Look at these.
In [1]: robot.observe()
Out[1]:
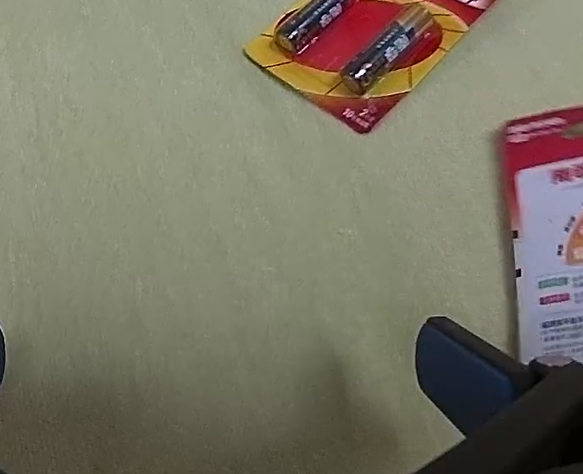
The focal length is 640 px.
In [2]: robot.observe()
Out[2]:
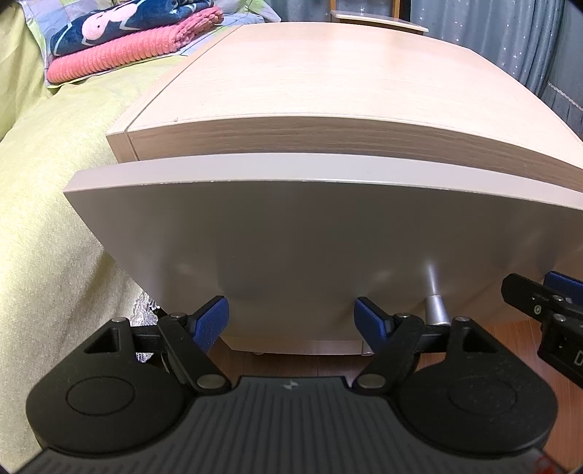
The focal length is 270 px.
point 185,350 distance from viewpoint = 0.076 m
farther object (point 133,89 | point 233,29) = Point 133,89
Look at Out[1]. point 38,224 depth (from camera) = 0.202 m
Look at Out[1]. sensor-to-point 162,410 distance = 0.174 m
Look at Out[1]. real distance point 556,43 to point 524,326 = 0.143 m
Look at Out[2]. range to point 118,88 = 0.362 m
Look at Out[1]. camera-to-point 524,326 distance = 0.193 m
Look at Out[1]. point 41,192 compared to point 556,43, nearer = Point 41,192
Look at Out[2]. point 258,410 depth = 0.054 m
